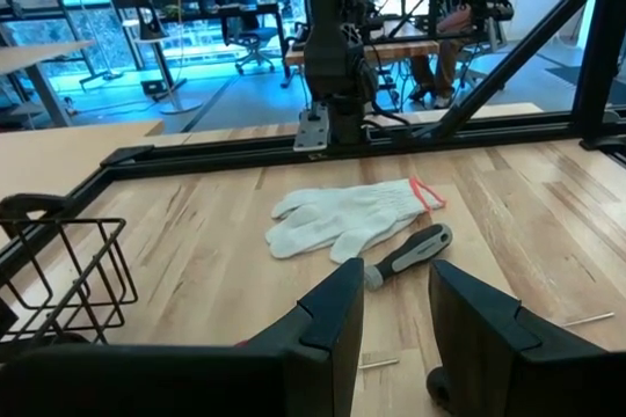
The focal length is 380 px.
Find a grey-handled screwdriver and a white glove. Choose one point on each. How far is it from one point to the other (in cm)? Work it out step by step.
Grey-handled screwdriver: at (430, 239), depth: about 35.4 cm
White glove: at (350, 218), depth: about 41.3 cm
Difference across the image: about 8.0 cm
Depth difference = 41.3 - 35.4 = 5.9 cm
Total distance = sqrt(difference across the image^2 + depth difference^2) = sqrt(8.0^2 + 5.9^2) = 9.9 cm
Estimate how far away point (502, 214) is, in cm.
42.1
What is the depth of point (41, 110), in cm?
318.9
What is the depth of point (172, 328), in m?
0.319
